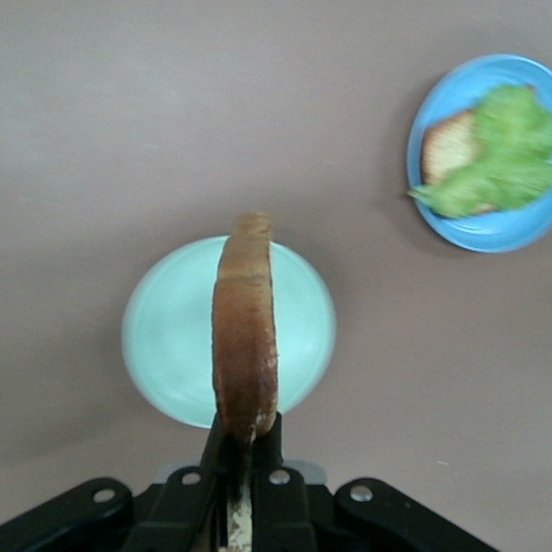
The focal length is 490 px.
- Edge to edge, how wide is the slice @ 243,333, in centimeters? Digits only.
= 1.7
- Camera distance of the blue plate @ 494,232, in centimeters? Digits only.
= 52.8
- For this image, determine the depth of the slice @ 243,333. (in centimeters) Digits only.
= 13.7
